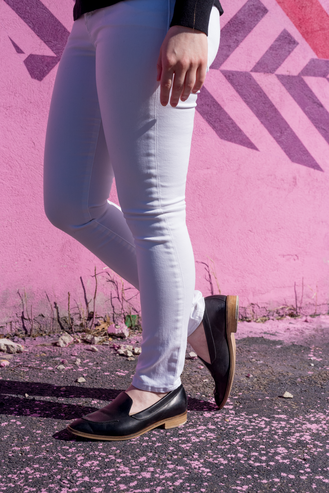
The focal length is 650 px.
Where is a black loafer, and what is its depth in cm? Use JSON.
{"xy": [132, 423], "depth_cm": 139.6}
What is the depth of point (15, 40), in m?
2.018
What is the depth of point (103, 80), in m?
1.327
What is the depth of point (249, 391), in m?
1.696
